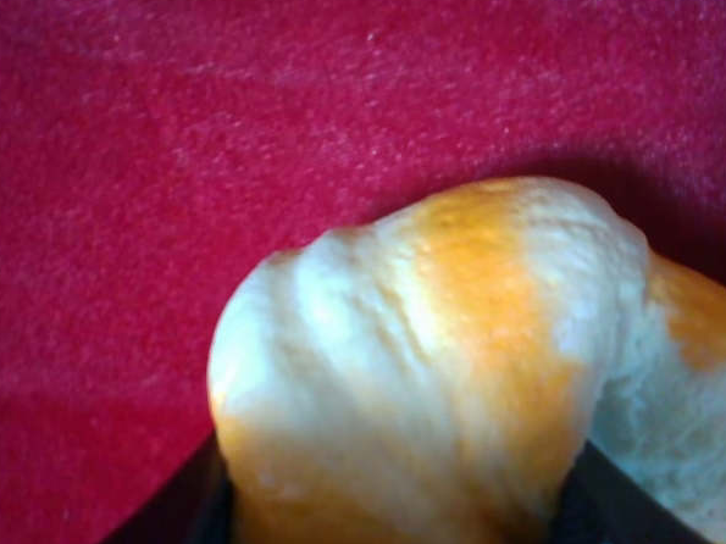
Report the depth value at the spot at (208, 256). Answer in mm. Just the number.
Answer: 154
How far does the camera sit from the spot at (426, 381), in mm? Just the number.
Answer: 92
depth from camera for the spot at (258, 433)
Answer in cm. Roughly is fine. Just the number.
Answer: 9
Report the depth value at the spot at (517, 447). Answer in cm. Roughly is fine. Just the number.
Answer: 9
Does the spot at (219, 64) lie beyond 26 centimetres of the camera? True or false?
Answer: False.
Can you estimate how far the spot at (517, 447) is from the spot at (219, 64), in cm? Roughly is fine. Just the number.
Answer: 9
